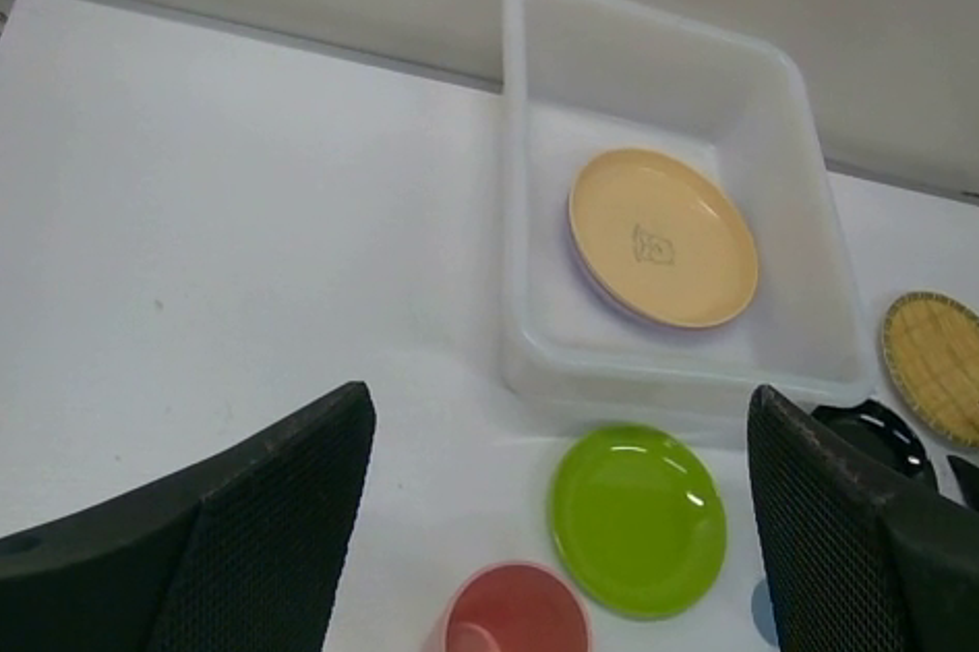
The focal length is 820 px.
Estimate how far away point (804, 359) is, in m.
0.711
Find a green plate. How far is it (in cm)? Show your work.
Position in the image: (636, 504)
Endpoints: (637, 427), (637, 617)
Size in the image = 617 - 427 = 190 px
Real size ≈ 14.8 cm
Depth = focal length · real size / size in the image = 820 · 14.8 / 190 = 63.9 cm
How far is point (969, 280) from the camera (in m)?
0.954
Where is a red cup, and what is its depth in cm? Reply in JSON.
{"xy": [508, 650], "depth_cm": 51.9}
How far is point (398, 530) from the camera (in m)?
0.572
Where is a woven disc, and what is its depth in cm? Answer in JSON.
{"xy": [944, 354], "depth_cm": 86.8}
